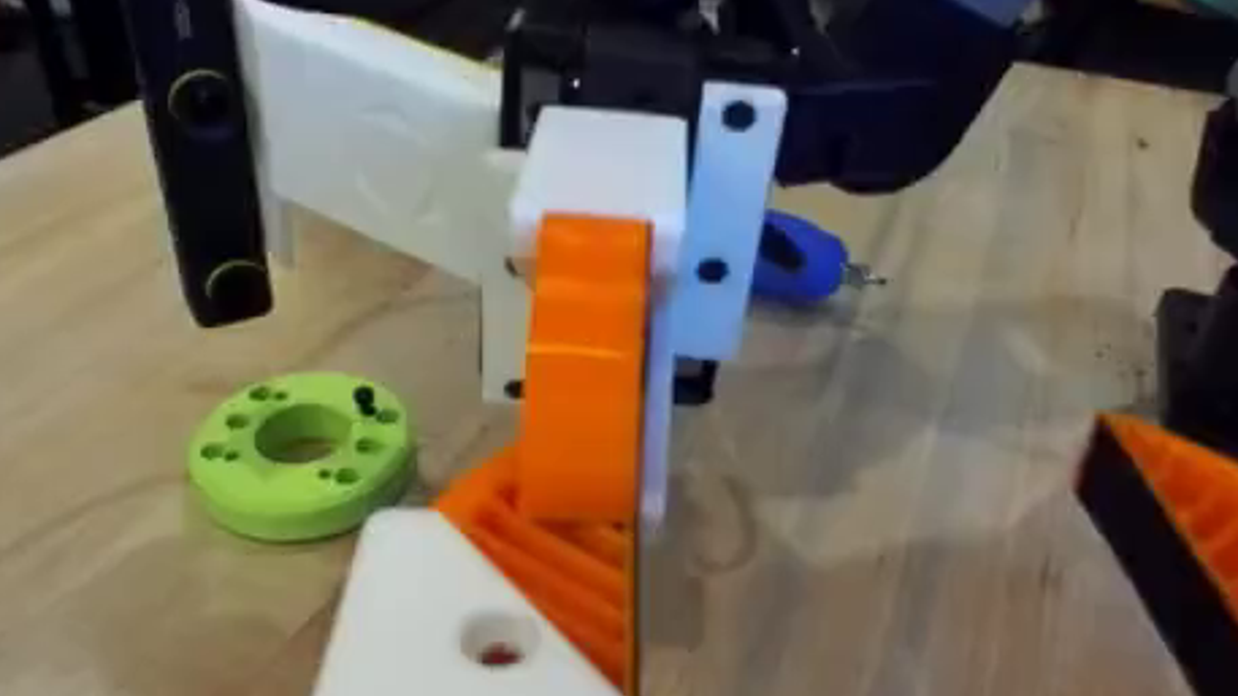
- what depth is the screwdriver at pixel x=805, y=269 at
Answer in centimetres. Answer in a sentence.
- The screwdriver at pixel x=805, y=269 has a depth from the camera of 51 cm.
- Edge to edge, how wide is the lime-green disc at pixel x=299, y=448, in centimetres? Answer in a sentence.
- The width of the lime-green disc at pixel x=299, y=448 is 9 cm.
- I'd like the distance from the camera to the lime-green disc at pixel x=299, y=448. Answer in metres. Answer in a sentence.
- Measured from the camera, the lime-green disc at pixel x=299, y=448 is 0.42 m away.
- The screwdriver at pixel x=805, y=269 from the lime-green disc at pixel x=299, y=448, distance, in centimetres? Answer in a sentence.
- The distance of the screwdriver at pixel x=805, y=269 from the lime-green disc at pixel x=299, y=448 is about 27 cm.
